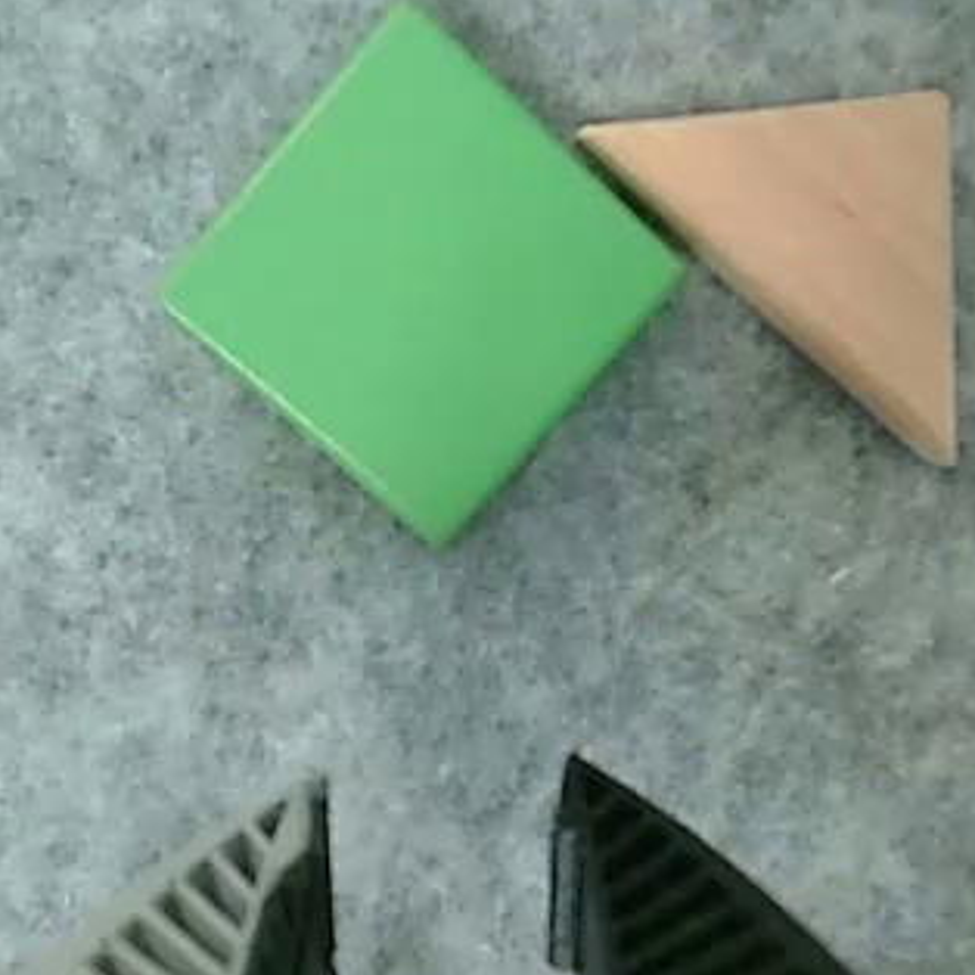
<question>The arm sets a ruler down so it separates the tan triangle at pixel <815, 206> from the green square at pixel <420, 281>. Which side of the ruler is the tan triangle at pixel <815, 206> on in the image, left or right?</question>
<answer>right</answer>
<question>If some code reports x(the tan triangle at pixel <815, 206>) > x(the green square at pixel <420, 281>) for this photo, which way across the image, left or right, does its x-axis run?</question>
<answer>right</answer>
